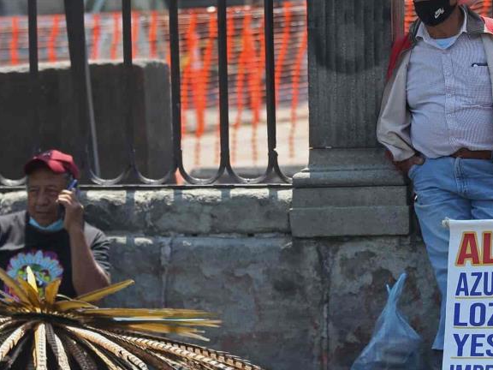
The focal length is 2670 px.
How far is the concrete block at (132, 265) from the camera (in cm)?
1172.7
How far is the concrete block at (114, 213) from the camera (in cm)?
1185.2
